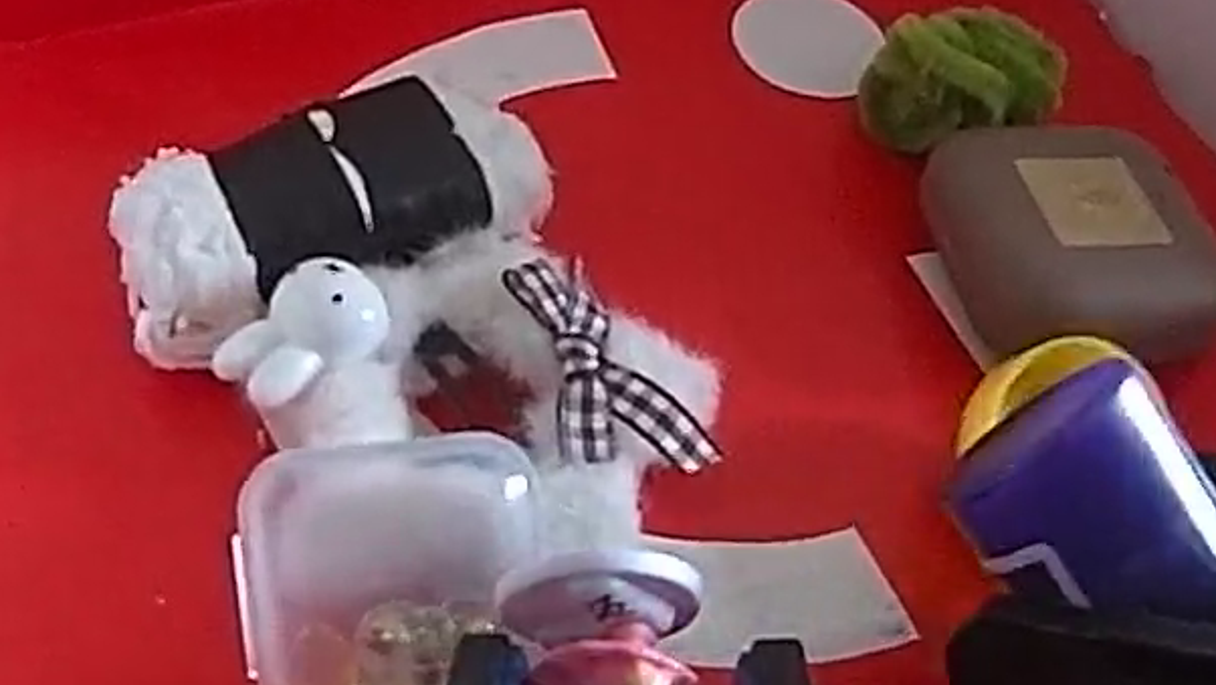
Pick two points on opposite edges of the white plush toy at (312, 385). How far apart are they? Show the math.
Actual size ≈ 2.1 cm
Edges: (267, 426), (390, 318)
Size in the image = √((390 - 267)² + (426 - 318)²) = 164 px
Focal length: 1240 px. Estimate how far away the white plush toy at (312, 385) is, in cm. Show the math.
Distance from the camera = focal length × actual size / size in the image = 1240 × 2.1 / 164 = 15.9 cm
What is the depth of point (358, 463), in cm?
13.8
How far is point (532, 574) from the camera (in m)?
0.119
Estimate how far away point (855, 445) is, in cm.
17.9
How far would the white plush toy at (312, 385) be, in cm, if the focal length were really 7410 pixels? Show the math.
Distance from the camera = focal length × actual size / size in the image = 7410 × 2.1 / 164 = 94.9 cm
